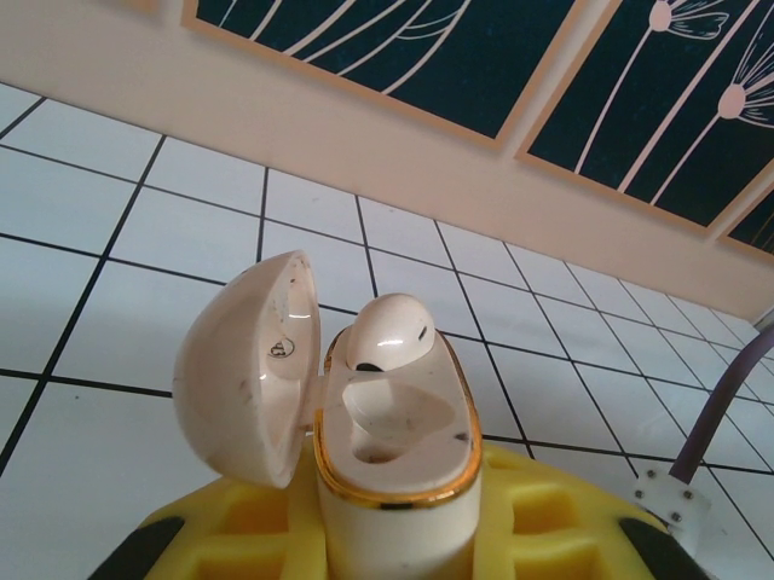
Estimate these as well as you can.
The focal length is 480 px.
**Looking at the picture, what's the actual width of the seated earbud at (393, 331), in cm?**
1.5 cm

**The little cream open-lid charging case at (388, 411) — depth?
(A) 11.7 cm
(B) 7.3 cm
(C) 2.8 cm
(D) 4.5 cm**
(B) 7.3 cm

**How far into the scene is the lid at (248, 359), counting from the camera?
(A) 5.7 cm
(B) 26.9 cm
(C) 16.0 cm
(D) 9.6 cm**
(A) 5.7 cm

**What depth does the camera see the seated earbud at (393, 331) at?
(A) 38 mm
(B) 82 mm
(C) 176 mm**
(B) 82 mm

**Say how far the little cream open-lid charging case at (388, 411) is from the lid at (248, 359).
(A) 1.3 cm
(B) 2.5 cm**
(B) 2.5 cm

